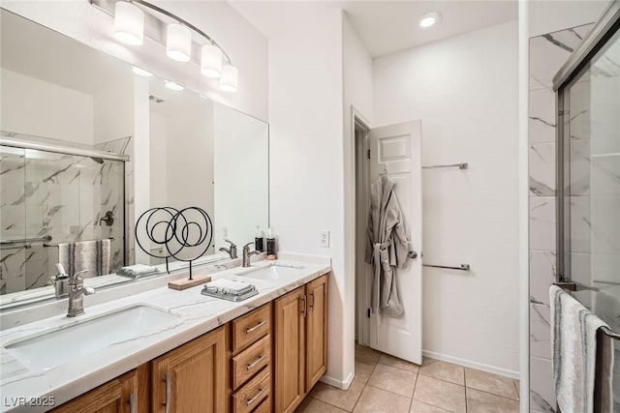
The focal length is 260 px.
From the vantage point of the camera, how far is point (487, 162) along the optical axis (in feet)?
6.93

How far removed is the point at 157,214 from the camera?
148 centimetres

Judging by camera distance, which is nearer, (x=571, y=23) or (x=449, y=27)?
(x=571, y=23)

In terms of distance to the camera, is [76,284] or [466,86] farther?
[466,86]

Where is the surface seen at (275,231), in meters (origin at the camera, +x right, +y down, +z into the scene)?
(-0.29, 0.21, 2.20)

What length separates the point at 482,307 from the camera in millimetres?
2135

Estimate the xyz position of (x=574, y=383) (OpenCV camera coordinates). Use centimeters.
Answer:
(97, 65, 96)

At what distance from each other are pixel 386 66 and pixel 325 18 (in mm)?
822

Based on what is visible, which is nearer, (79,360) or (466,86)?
(79,360)

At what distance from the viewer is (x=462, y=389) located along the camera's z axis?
1.89 m

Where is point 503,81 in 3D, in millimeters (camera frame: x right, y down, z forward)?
(1524, -986, 2061)

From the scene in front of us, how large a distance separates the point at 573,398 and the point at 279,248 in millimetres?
1764

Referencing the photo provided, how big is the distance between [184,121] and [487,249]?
2.45m

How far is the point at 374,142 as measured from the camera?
2402 millimetres

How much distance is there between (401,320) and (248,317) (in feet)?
5.13

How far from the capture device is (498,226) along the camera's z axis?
209 cm

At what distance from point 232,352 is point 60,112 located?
1.26 meters

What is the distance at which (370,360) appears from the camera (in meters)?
2.27

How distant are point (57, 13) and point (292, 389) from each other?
2142 mm

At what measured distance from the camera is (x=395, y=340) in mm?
2266

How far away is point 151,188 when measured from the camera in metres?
1.45

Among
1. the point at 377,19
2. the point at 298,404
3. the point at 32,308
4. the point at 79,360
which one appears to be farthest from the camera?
the point at 377,19

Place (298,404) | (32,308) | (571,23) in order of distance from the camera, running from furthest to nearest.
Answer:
(298,404) → (571,23) → (32,308)
